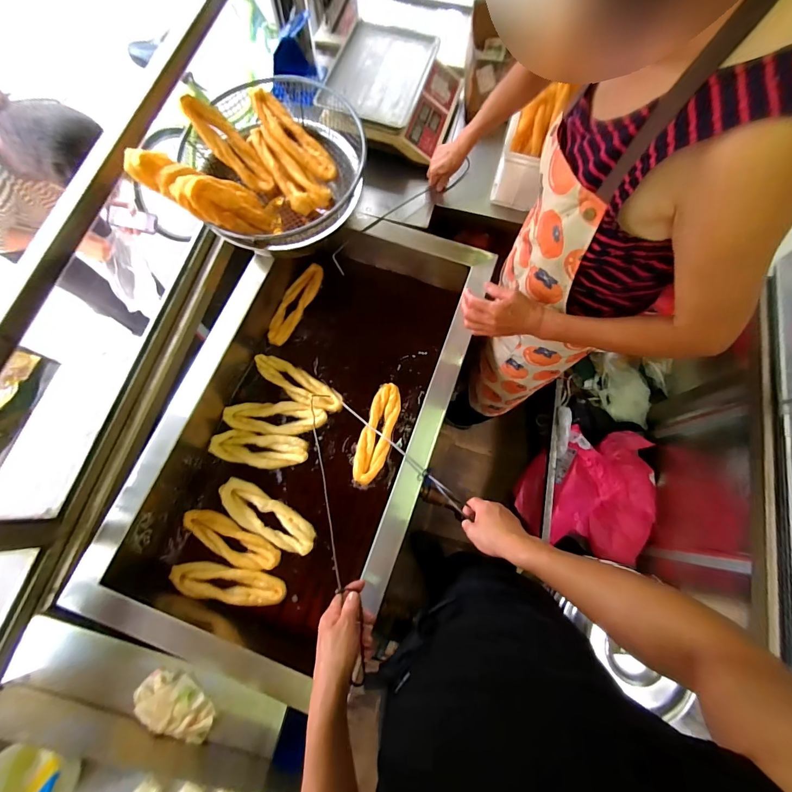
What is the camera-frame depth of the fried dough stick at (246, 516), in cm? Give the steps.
Opposite edges: (219, 488), (313, 546)
Actual span parallel to the image plane ≈ 25.9 cm
Span in the image = √((313 − 219)² + (546 − 488)²) = 110 px
Focal length ≈ 370 px
Depth = focal length × actual span ÷ span in the image = 370 × 25.9 ÷ 110 = 87.1 cm
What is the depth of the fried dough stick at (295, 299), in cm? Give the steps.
Opposite edges: (319, 264), (269, 343)
Actual span parallel to the image plane ≈ 26.4 cm
Span in the image = √((319 − 269)² + (343 − 264)²) = 93 px
Depth = focal length × actual span ÷ span in the image = 370 × 26.4 ÷ 93 = 105.0 cm
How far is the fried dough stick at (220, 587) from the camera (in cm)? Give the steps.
Opposite edges: (169, 575), (286, 594)
Actual span parallel to the image plane ≈ 26.8 cm
Span in the image = √((286 − 169)² + (594 − 575)²) = 119 px
Depth = focal length × actual span ÷ span in the image = 370 × 26.8 ÷ 119 = 83.3 cm
